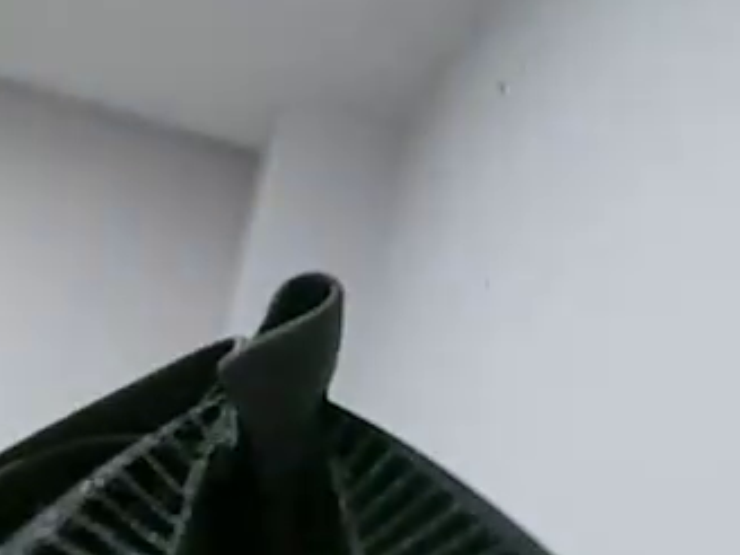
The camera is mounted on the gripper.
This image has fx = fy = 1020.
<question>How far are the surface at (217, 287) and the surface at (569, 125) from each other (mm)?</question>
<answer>825</answer>
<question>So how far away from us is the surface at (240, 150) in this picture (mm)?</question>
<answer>1816</answer>
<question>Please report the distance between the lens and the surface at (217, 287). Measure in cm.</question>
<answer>168.5</answer>
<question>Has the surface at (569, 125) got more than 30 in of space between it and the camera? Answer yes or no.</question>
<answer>yes</answer>
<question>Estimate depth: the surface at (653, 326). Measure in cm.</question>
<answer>76.5</answer>
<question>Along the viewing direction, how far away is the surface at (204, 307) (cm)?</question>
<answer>166.2</answer>
